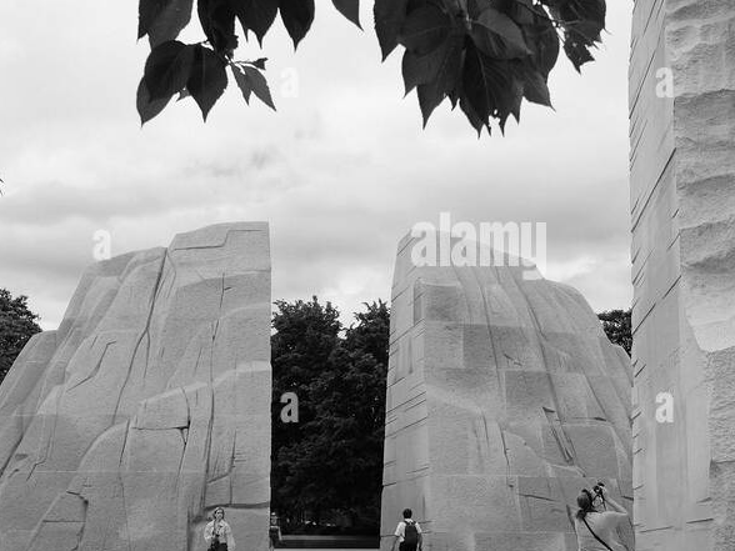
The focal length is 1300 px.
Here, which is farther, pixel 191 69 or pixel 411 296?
pixel 411 296

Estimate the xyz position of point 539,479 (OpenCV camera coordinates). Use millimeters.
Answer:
(2981, 3539, 22267)

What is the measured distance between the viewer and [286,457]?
144ft

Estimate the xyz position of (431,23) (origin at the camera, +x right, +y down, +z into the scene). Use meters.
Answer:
(0.13, -0.49, 2.53)

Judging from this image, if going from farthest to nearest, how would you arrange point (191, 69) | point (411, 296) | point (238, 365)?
point (411, 296) > point (238, 365) > point (191, 69)

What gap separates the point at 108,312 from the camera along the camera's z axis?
22849mm

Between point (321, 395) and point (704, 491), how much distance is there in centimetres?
3418

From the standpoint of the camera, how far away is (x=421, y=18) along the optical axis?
8.29 feet

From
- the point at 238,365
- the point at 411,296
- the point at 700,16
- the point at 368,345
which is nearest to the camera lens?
the point at 700,16

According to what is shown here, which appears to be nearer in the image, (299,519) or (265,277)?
(265,277)

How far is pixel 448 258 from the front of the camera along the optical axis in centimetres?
2630

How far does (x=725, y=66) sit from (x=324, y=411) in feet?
111

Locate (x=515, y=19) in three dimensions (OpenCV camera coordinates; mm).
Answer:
(311, -538, 2717)

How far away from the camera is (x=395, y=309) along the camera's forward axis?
2771 cm

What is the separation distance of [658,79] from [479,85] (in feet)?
29.6

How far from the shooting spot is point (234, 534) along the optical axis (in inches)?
799

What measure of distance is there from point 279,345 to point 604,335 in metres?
22.4

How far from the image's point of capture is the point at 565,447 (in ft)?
76.2

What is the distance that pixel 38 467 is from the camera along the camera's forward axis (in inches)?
801

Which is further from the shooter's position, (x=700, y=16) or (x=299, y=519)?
(x=299, y=519)

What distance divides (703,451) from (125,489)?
12.5 m

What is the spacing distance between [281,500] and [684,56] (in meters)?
36.2

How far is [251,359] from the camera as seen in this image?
21.8 m
